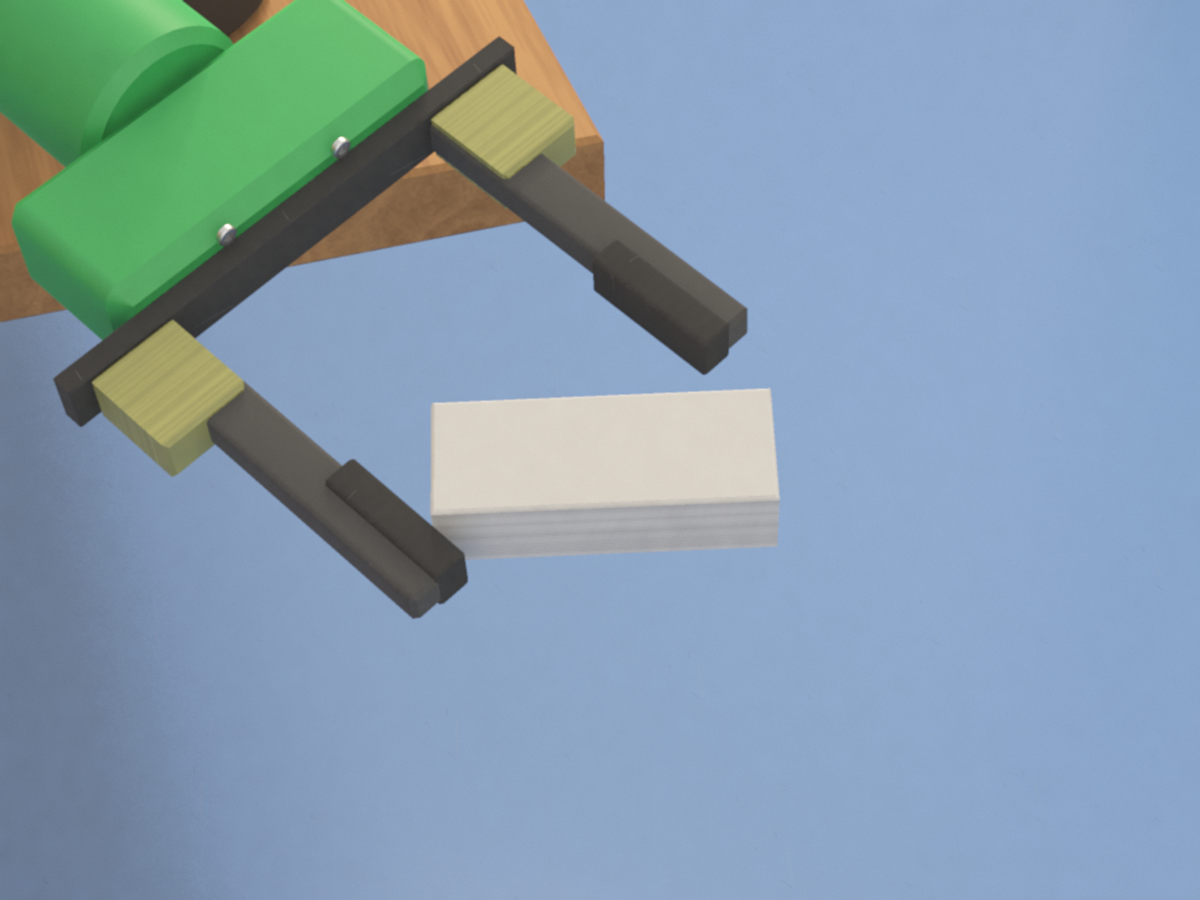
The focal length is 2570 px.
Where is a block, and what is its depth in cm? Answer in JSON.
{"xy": [605, 474], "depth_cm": 52.9}
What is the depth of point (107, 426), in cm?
192.0
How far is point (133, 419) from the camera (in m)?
0.55
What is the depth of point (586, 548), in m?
0.54
